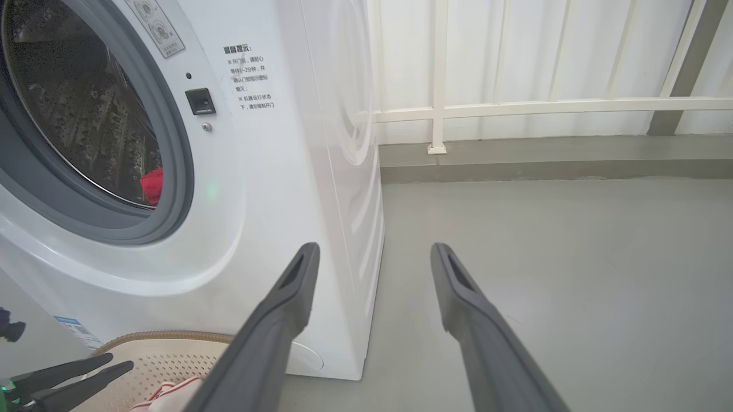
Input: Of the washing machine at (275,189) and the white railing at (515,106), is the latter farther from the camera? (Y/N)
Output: Y.
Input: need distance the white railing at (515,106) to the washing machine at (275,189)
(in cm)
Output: 104.3
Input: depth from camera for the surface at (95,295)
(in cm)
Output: 43.1
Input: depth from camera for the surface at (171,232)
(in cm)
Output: 35.5
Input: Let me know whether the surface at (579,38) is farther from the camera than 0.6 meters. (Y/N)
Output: Y.
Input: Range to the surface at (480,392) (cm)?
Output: 6.7
